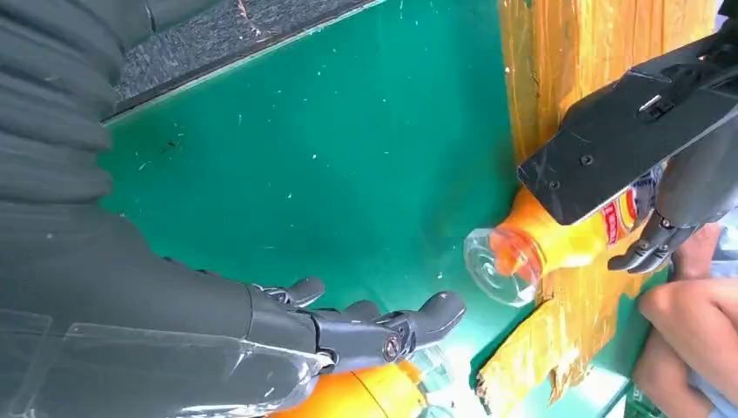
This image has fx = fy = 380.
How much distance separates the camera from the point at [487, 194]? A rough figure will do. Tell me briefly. 31 cm or so.
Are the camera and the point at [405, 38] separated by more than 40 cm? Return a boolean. False
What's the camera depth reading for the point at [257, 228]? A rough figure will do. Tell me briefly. Around 21 cm.
